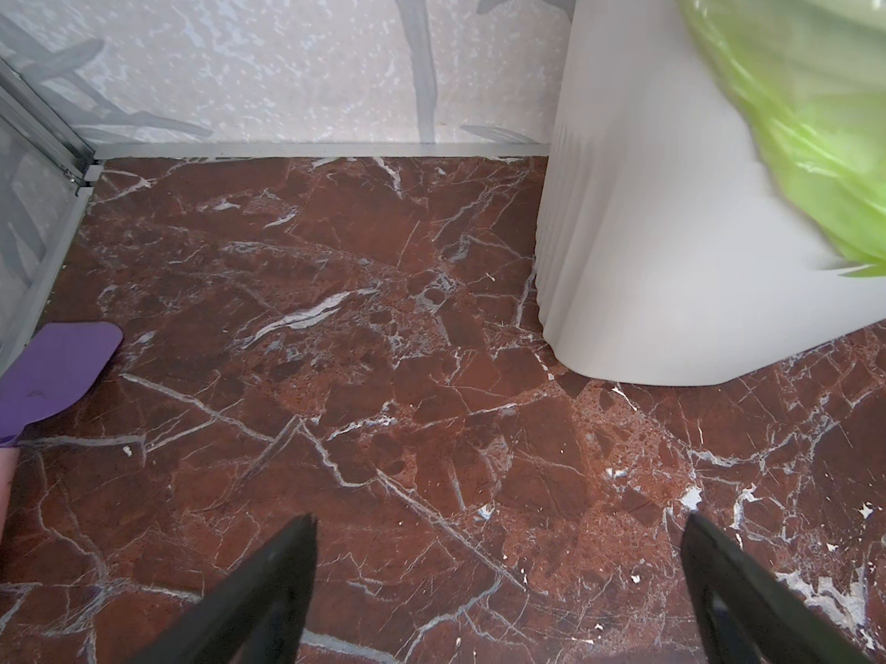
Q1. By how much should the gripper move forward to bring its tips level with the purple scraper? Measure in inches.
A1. Roughly 7.5in.

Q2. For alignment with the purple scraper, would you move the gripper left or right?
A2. Left.

